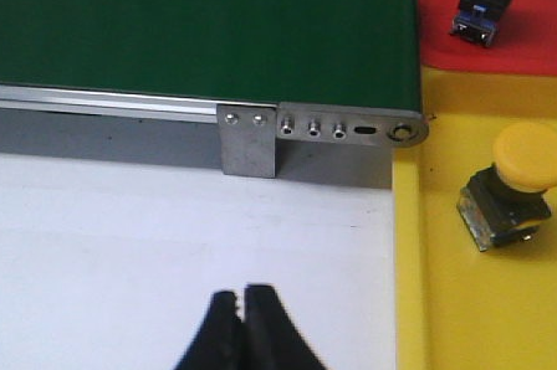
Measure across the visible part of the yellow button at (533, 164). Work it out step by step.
Actual size ≈ 3.7 cm
Edges: (533, 121), (533, 193)
Size in the image = 193 - 121 = 72 px
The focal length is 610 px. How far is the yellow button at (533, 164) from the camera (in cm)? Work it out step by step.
Depth = focal length * actual size / size in the image = 610 * 3.7 / 72 = 31.3 cm
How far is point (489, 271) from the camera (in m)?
0.344
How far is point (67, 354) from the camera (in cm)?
33.0
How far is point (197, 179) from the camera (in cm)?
38.9
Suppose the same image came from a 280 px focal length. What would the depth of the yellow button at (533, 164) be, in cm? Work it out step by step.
Depth = focal length * actual size / size in the image = 280 * 3.7 / 72 = 14.4 cm
